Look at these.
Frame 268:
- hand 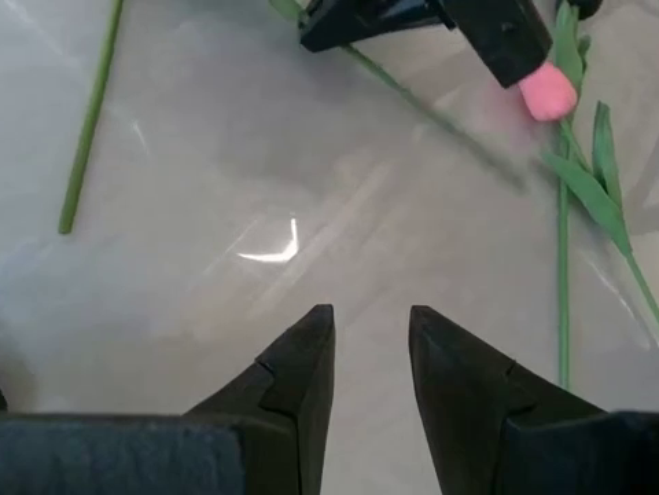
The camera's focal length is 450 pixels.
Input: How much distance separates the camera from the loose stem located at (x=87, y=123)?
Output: Approximately 18.5 centimetres
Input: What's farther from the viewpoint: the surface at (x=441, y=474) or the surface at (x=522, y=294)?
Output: The surface at (x=522, y=294)
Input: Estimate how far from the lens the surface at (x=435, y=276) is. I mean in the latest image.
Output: Approximately 24.6 centimetres
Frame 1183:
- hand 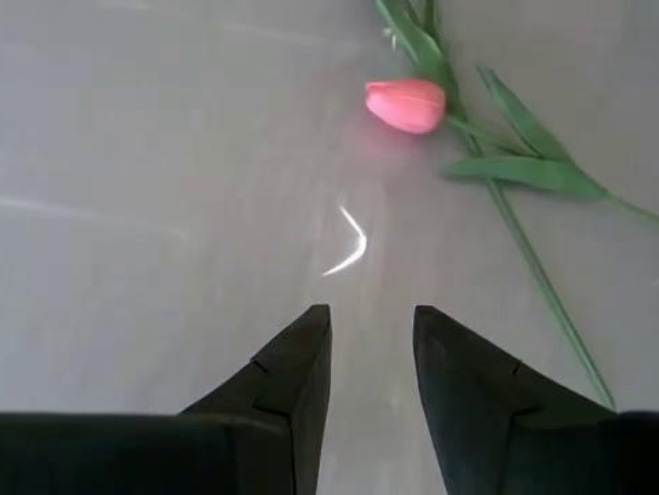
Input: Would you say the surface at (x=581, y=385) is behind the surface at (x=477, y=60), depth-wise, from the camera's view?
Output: No
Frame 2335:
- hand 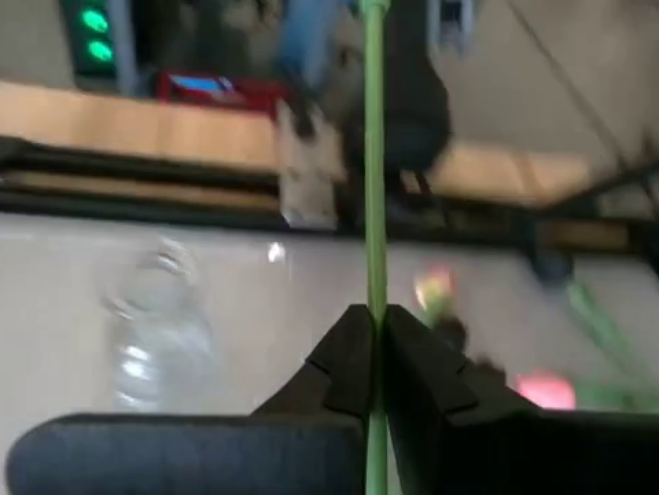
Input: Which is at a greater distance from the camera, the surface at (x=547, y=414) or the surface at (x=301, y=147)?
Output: The surface at (x=301, y=147)
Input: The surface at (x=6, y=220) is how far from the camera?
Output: Approximately 37.8 centimetres
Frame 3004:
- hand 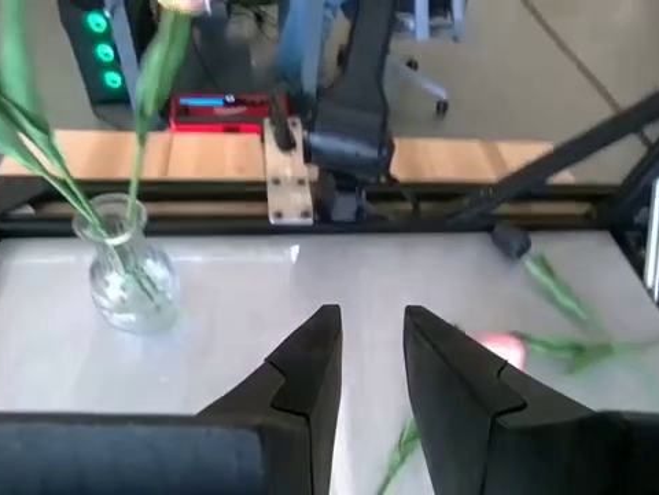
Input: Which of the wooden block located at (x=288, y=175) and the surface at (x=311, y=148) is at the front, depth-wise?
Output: The surface at (x=311, y=148)
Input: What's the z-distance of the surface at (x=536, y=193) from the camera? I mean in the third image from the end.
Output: Approximately 27.0 centimetres
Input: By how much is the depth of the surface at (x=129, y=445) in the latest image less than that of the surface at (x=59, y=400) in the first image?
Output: 12.7 centimetres
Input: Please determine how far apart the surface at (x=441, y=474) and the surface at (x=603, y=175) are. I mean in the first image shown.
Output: Approximately 30.2 centimetres
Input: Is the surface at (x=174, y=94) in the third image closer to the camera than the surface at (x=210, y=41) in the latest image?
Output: Yes
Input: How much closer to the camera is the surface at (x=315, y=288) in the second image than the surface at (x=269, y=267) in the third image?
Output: 16.2 centimetres
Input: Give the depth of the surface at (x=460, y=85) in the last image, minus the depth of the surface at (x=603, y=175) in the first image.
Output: 209.2 centimetres
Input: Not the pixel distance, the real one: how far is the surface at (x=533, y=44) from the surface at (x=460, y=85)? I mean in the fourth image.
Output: Approximately 84.2 centimetres
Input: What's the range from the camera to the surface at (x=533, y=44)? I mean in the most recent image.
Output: Approximately 282.1 centimetres
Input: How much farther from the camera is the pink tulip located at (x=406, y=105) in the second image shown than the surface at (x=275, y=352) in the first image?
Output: 17.7 centimetres
